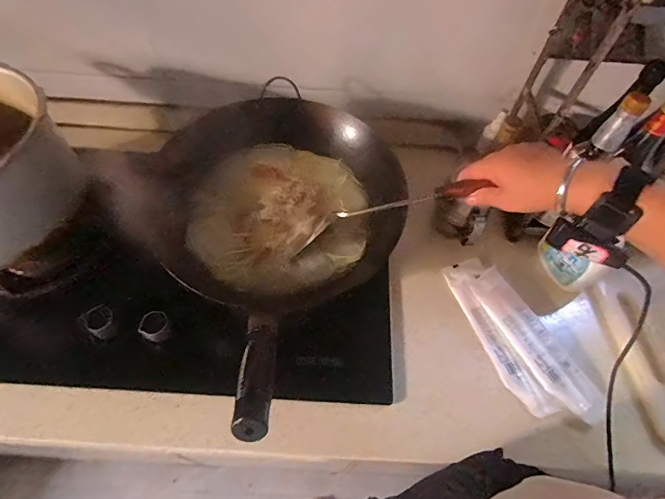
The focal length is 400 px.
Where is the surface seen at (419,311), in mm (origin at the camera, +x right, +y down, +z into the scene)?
(138, 97, 627)

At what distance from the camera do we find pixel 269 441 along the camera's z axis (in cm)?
51.5

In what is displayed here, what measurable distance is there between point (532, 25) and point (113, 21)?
67.4 cm

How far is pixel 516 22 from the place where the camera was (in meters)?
0.63

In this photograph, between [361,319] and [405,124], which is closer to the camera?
[361,319]

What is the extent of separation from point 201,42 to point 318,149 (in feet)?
0.93

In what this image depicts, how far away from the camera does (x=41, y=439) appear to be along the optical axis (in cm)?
53.1

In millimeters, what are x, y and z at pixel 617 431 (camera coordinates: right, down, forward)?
(393, 250, 549)

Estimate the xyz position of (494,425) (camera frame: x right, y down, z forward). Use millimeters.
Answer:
(220, 240, 543)

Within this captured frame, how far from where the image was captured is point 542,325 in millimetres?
605

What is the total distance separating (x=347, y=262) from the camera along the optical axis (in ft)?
1.85

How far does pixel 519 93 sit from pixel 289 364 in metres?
0.61

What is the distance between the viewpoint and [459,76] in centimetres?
72.4

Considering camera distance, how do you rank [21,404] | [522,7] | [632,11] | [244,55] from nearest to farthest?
[632,11], [21,404], [522,7], [244,55]

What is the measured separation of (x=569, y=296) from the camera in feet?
2.14

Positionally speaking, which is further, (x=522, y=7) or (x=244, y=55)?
(x=244, y=55)

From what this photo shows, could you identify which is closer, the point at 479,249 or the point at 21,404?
the point at 21,404

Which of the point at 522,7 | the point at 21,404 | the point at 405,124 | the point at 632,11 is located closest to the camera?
the point at 632,11

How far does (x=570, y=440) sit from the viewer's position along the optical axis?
1.730 feet

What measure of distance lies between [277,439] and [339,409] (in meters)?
0.09

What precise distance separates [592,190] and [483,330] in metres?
0.30

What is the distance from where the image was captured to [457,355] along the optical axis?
59.6cm

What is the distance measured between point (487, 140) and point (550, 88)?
0.455 ft
